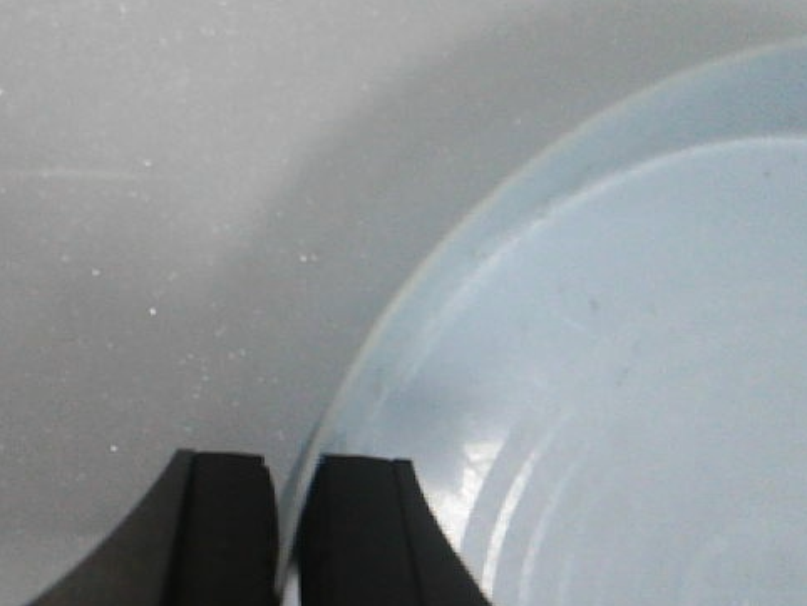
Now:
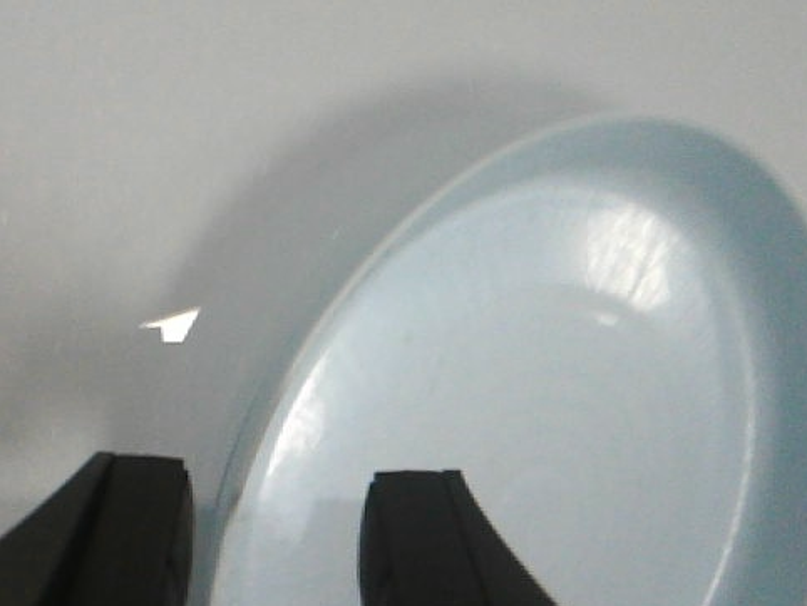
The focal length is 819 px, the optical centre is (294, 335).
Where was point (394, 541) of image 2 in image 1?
on the gripper
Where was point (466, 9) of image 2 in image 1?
out of view
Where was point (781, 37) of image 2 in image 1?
out of view
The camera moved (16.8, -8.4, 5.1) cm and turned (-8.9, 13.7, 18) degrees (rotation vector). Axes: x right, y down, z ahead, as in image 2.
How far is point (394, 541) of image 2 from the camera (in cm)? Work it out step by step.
Same point in image 1: it moves with the camera, so can't triangulate
Depth by eye ~ 9.7 cm
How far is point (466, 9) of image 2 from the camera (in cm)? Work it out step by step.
Same point in image 1: out of view, so can't triangulate
Depth by eye ~ 16.7 cm
